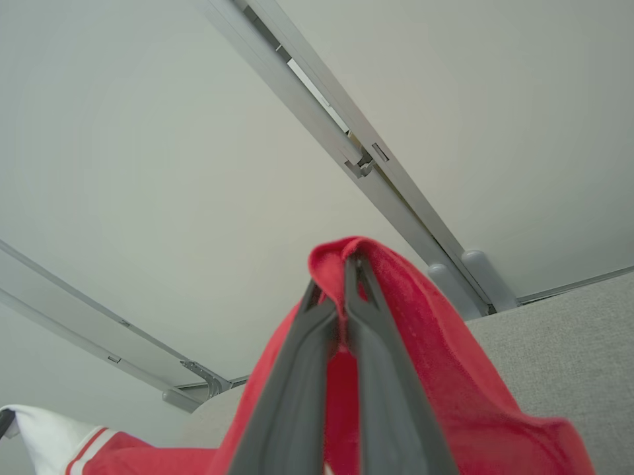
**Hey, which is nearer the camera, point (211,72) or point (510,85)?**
Point (510,85)

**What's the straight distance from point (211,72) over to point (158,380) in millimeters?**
1109mm

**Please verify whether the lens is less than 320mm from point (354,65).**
No

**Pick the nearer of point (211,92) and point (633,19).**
Point (633,19)

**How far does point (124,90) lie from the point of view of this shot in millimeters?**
540mm

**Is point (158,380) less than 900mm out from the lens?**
No

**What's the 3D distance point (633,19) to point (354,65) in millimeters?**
318mm

